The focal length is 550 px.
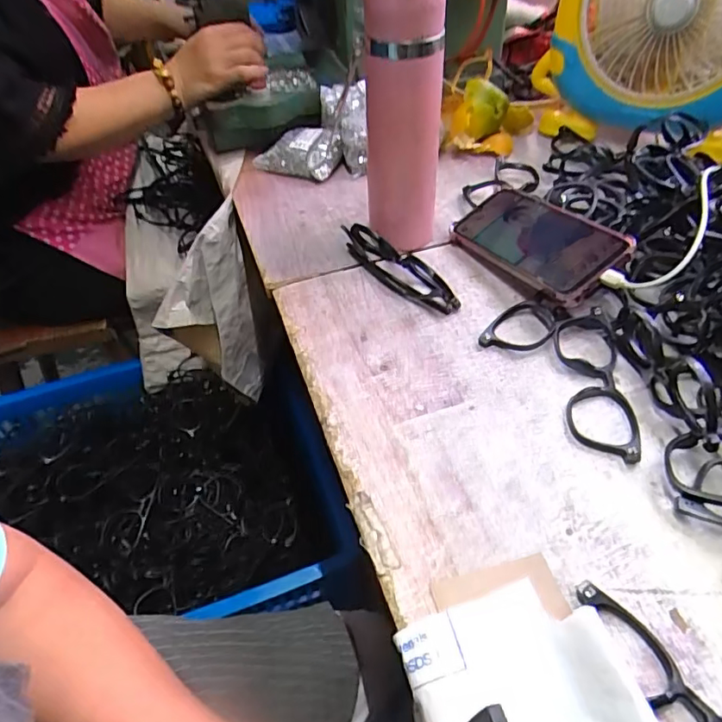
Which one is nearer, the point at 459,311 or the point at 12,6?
the point at 459,311

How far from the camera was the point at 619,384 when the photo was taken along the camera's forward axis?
0.424 m

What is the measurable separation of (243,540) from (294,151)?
52.2cm

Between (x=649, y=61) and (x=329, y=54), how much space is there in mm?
396

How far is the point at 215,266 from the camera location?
0.652 metres

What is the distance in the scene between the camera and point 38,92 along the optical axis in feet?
2.004

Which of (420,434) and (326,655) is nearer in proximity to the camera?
(420,434)

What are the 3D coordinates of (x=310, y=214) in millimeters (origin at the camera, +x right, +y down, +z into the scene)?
(-56, -162, 608)

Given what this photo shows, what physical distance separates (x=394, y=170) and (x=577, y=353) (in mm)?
227

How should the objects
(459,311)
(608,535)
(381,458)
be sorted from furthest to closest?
(459,311)
(381,458)
(608,535)

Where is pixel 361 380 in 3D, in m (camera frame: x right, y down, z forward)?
(0.000, 0.016, 0.436)

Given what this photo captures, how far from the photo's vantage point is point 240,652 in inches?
18.38

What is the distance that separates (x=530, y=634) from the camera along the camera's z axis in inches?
11.46

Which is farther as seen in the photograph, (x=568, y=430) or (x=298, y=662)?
(x=298, y=662)

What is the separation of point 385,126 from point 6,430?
0.836 m

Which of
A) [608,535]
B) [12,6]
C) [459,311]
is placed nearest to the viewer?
[608,535]

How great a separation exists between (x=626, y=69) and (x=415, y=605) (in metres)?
0.643

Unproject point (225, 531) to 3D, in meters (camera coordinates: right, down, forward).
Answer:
(-0.190, 0.239, 0.770)

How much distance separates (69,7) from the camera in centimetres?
71.1

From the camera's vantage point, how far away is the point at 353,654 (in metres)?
0.529

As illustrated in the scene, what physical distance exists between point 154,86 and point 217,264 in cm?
21.9

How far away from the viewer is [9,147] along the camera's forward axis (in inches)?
24.38

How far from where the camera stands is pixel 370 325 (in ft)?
1.580
